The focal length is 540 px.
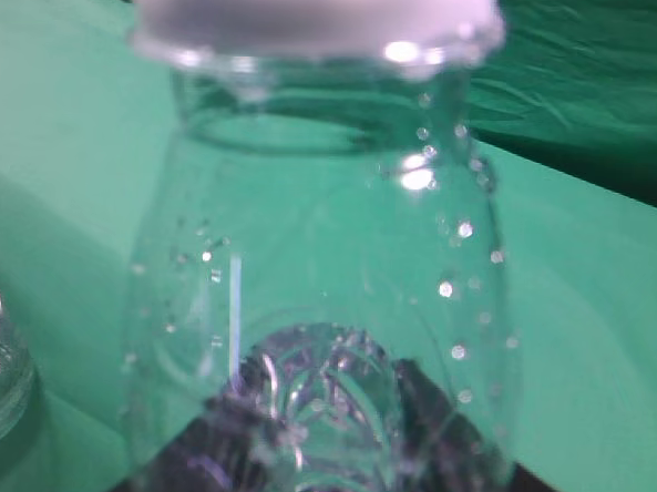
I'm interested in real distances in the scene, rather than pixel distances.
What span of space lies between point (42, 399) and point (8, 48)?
1.199 feet

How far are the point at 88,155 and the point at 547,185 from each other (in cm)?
39.0

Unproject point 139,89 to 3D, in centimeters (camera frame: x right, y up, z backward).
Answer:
(-17.5, 14.5, -50.3)

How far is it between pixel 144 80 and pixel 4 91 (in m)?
0.122

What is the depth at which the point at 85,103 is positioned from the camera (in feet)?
1.608

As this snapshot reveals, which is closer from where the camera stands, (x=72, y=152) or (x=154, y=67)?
(x=72, y=152)

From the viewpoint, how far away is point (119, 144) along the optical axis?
1.521 ft

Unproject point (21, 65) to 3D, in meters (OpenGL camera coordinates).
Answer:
(-0.289, 0.170, -0.514)

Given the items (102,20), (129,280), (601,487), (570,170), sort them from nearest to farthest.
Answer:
(601,487), (129,280), (570,170), (102,20)

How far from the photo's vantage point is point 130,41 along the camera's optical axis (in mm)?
542

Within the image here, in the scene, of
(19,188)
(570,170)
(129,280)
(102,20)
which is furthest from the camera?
(102,20)

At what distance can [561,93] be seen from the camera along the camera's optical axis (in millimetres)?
455

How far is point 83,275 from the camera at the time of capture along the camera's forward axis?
39.3 cm

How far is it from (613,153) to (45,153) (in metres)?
0.477

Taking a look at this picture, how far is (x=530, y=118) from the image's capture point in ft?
1.573

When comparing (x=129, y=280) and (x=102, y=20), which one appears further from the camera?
(x=102, y=20)

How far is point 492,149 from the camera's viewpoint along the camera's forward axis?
490 millimetres

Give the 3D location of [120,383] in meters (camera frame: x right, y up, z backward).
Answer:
(-0.132, -0.087, -0.350)

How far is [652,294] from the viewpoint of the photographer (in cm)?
40.7

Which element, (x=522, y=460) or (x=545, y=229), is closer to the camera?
(x=522, y=460)

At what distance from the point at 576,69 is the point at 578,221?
0.122 metres

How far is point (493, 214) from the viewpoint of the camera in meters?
0.445

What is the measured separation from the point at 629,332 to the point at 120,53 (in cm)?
50.5
